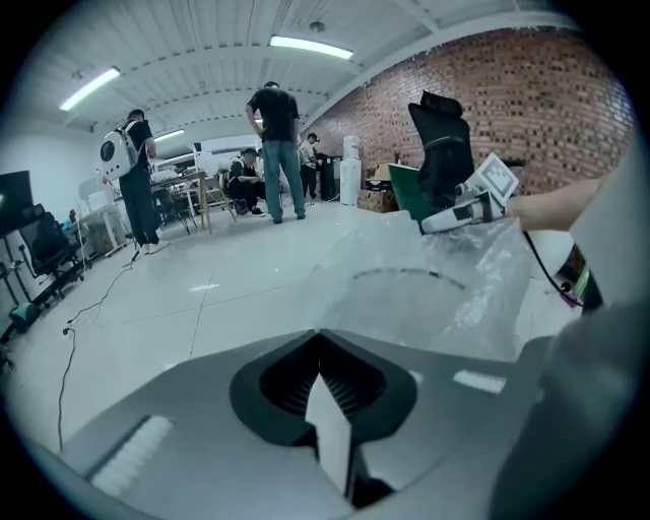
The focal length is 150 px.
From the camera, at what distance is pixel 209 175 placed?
1.292 metres

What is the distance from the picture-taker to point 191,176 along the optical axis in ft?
4.229

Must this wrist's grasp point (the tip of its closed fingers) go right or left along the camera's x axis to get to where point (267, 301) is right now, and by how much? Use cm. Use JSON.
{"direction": "left", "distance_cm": 21.2}

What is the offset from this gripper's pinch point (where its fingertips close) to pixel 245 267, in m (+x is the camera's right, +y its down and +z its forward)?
(-0.430, 0.003, 0.709)

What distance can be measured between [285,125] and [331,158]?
2.112m

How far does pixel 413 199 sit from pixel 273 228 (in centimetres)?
151.2

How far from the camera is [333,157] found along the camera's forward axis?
3.088m

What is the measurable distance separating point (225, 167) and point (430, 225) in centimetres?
197.5

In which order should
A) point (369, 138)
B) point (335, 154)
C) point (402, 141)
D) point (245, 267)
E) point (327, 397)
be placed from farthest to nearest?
point (335, 154) > point (369, 138) > point (402, 141) > point (245, 267) > point (327, 397)

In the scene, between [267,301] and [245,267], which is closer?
[267,301]

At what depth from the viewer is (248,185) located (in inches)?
84.40

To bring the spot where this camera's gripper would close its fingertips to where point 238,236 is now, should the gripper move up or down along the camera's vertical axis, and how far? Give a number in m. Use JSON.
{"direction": "up", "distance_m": 0.263}

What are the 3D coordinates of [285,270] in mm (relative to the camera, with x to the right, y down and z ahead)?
(-175, 67, 777)

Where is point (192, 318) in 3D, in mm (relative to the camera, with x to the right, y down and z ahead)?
(-490, 235, 468)

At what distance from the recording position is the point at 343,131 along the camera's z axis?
283.9 centimetres

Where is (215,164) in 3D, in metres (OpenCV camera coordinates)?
(-1.087, -0.981, 1.276)

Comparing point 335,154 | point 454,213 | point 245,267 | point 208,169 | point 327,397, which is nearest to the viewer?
point 454,213

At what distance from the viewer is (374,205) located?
218.8 centimetres

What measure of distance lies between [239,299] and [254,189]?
2.208 m

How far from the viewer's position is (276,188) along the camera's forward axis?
5.171ft

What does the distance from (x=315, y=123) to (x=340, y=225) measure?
442.5cm

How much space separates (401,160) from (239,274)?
8.281 ft

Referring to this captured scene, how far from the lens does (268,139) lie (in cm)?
134.2

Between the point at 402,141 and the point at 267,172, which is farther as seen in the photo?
the point at 402,141

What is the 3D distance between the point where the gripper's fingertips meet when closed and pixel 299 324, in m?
0.400

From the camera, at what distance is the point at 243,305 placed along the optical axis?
1.798 ft

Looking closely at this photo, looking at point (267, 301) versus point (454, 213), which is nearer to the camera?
point (454, 213)
